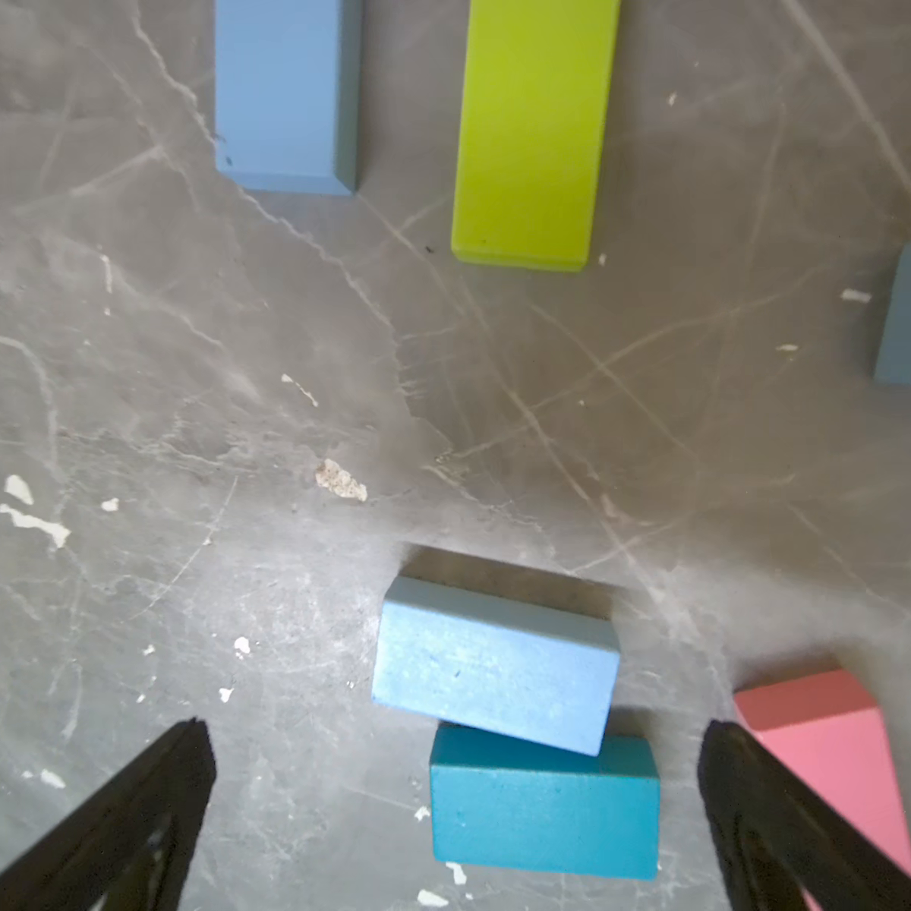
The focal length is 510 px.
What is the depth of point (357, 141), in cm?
12.8
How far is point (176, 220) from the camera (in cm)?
13.6
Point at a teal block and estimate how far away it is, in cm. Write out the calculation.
Pixel: (532, 808)
Edge pixels: (430, 794), (659, 809)
Apparent size = √((659 - 430)² + (809 - 794)²) = 229 px
Physical size ≈ 5.9 cm
Distance = focal length × physical size / apparent size = 510 × 5.9 / 229 = 13.1 cm
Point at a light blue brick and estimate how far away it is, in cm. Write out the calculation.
Pixel: (487, 662)
Edge pixels: (378, 637), (612, 691)
Apparent size = √((612 - 378)² + (691 - 637)²) = 240 px
Physical size ≈ 6.0 cm
Distance = focal length × physical size / apparent size = 510 × 6.0 / 240 = 12.8 cm
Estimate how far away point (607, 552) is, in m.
0.137
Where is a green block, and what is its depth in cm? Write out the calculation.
Pixel: (543, 45)
Edge pixels: (460, 124), (603, 136)
Apparent size = √((603 - 460)² + (136 - 124)²) = 144 px
Physical size ≈ 3.0 cm
Distance = focal length × physical size / apparent size = 510 × 3.0 / 144 = 10.6 cm
